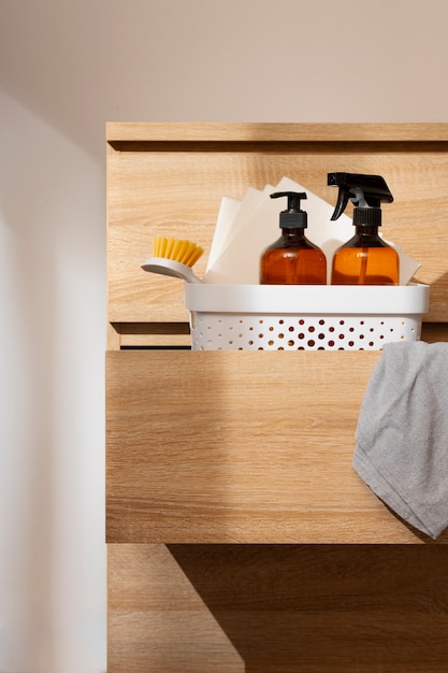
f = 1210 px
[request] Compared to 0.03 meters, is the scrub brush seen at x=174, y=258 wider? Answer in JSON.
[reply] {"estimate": true}
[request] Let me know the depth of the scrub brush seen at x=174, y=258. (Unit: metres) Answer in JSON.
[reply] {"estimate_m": 1.46}
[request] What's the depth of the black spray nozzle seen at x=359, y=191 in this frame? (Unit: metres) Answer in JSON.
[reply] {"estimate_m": 1.47}
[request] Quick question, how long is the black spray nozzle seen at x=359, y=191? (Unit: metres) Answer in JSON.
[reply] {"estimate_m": 0.08}
